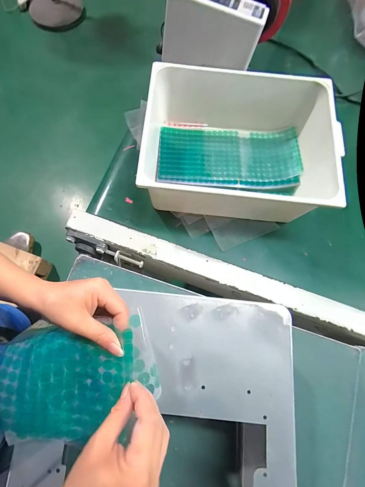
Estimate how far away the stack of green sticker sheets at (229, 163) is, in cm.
50.6
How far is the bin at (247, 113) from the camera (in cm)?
45.8
